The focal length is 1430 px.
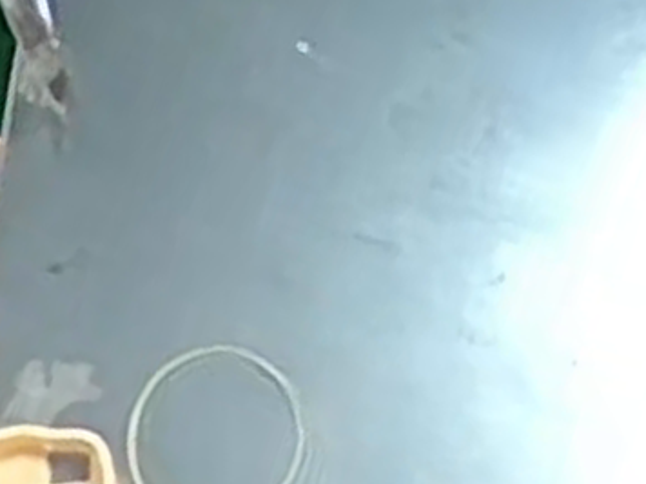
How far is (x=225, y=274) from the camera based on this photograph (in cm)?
46.1

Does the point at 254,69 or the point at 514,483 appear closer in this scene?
the point at 514,483

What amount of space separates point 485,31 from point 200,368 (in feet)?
0.524

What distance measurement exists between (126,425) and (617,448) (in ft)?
0.484

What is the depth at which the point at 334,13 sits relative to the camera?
50.8 centimetres

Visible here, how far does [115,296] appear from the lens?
46.1cm

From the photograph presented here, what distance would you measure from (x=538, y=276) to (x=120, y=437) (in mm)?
138

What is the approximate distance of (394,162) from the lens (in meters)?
0.480

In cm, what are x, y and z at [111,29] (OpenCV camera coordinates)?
(-7.4, -7.5, 50.5)

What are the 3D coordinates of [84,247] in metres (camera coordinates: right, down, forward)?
(-0.078, 0.002, 0.472)

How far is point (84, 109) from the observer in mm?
487

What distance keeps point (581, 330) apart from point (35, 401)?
0.169 metres

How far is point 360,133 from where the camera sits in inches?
19.07

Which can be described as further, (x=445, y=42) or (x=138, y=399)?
(x=445, y=42)

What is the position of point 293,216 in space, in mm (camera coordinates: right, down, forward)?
(-10, -8, 473)

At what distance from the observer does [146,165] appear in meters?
0.478

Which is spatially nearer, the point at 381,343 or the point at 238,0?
the point at 381,343

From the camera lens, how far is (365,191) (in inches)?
18.70

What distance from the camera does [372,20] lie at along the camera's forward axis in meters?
0.507

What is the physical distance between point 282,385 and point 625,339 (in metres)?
0.106

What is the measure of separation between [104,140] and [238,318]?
0.262 feet
